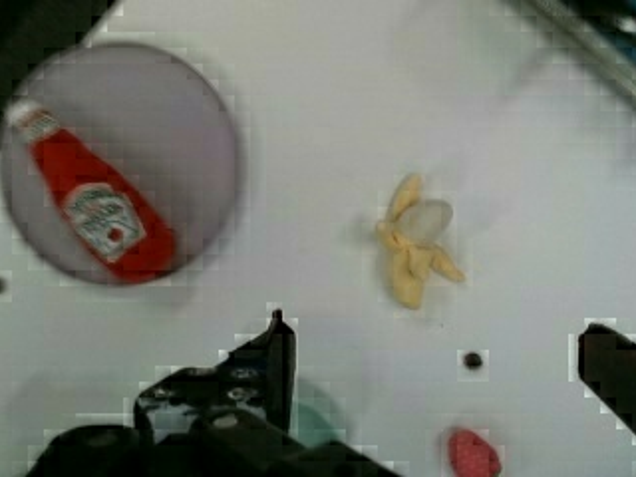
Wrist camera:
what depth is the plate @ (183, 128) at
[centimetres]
Approximately 53.6 centimetres.

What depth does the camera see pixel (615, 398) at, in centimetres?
Roughly 15.4 centimetres from the viewpoint.

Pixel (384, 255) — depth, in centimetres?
55.2 centimetres or so.

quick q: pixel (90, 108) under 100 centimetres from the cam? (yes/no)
yes

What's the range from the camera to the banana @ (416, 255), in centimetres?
Roughly 54.9 centimetres.

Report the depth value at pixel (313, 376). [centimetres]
Approximately 54.9 centimetres.

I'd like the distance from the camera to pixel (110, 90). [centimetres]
Its depth is about 53.1 centimetres.

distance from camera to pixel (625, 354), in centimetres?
Estimated at 15.1 centimetres.

